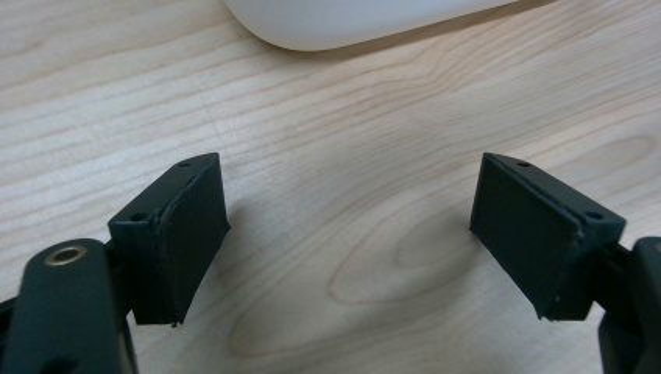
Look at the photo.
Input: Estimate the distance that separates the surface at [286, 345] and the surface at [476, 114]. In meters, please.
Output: 0.10 meters
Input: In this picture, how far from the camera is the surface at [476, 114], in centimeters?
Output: 13 centimeters
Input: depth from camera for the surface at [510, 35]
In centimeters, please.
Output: 14 centimeters
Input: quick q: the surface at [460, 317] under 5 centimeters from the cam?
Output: no
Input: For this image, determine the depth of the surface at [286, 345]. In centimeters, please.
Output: 10 centimeters
